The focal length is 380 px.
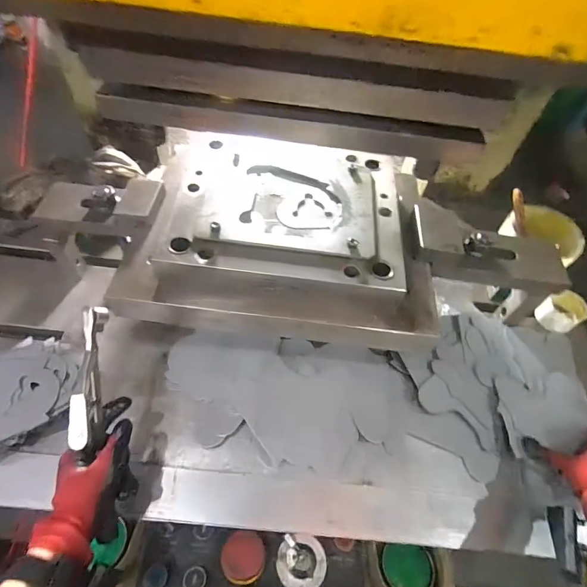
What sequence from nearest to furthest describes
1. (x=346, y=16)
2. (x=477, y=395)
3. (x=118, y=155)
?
1. (x=346, y=16)
2. (x=477, y=395)
3. (x=118, y=155)

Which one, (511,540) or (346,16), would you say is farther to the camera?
(511,540)

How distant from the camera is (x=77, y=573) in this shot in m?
0.38

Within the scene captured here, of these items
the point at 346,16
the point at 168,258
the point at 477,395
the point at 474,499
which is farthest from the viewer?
the point at 477,395

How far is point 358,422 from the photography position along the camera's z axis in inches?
21.86

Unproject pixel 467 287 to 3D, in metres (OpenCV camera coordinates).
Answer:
(0.271, -0.010, 0.592)

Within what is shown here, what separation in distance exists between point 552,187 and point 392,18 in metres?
2.41

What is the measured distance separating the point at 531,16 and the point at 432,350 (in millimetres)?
523

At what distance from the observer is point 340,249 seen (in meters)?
0.50

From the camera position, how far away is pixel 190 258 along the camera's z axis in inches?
18.70

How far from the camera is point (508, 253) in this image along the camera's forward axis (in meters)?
0.61

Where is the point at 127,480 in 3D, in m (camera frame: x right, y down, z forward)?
(-0.191, 0.215, 0.438)

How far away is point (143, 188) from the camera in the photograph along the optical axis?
583 mm

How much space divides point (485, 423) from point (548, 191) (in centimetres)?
203.9

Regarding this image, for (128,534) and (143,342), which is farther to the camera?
(143,342)

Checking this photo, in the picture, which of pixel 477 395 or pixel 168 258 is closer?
pixel 168 258

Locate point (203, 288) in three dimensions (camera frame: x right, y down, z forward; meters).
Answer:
(-0.118, -0.007, 0.495)

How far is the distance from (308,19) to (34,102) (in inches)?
33.47

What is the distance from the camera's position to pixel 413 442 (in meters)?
0.55

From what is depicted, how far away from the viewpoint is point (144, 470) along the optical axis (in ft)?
1.67

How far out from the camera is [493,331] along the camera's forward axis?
665mm

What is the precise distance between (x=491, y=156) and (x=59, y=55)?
890 mm

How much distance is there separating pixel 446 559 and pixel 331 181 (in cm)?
56.8
